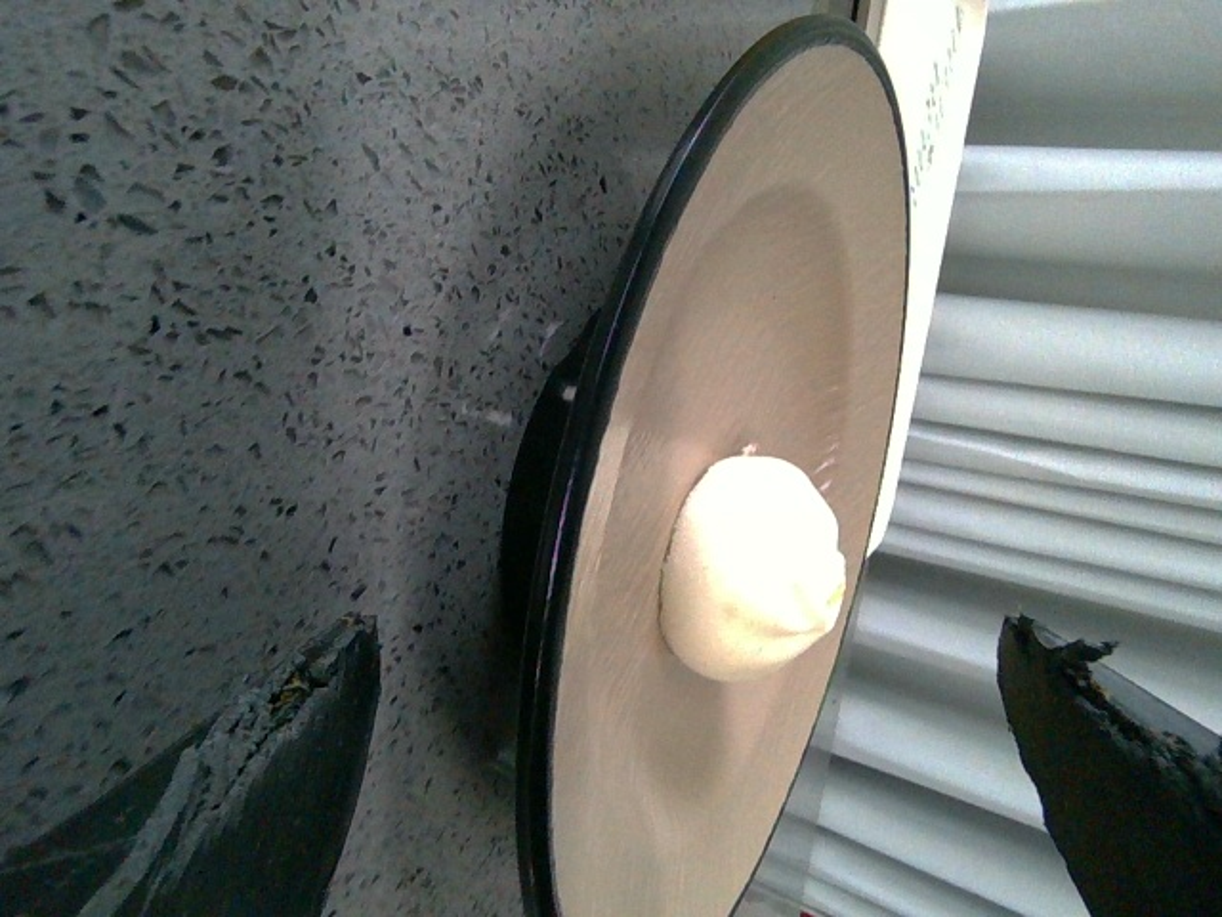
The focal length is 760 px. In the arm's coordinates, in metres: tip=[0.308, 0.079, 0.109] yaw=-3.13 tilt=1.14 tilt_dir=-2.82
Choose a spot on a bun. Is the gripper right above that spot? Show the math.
Bun: at (757, 558)
Spot straight below the gripper: (341, 562)
Gap right in the image ~ 0.074 m
Gap up in the image ~ -0.015 m
Image right, in the arm's axes = (cos(yaw), sin(yaw)) = (cos(-3.13), sin(-3.13)) = (-1.000, -0.012)
Image up, in the arm's axes = (-sin(yaw), cos(yaw)) = (0.012, -1.000)
Move = gap right * image right + gap up * image up = 0.074 * (-1.000, -0.012) + (-0.015) * (0.012, -1.000) = (-0.074, 0.014) m
Goal = tip + move = (0.308, 0.079) + (-0.074, 0.014) = (0.234, 0.093) m
Distance to move = sqrt((-0.074)**2 + 0.014**2) = 0.075 m
Lined up (within 0.02 m)? 0.075 >= 0.02, so no
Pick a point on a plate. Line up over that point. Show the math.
Plate: at (764, 285)
Spot straight below the gripper: (341, 562)
Gap right in the image ~ 0.116 m
Gap up in the image ~ 0.045 m
Image right, in the arm's axes = (cos(yaw), sin(yaw)) = (cos(-3.13), sin(-3.13)) = (-1.000, -0.012)
Image up, in the arm's axes = (-sin(yaw), cos(yaw)) = (0.012, -1.000)
Move = gap right * image right + gap up * image up = 0.116 * (-1.000, -0.012) + 0.045 * (0.012, -1.000) = (-0.115, -0.046) m
Goal = tip + move = (0.308, 0.079) + (-0.115, -0.046) = (0.193, 0.033) m
Distance to move = sqrt((-0.115)**2 + (-0.046)**2) = 0.124 m
Already lined up (within 0.02 m)? 0.124 >= 0.02, so no
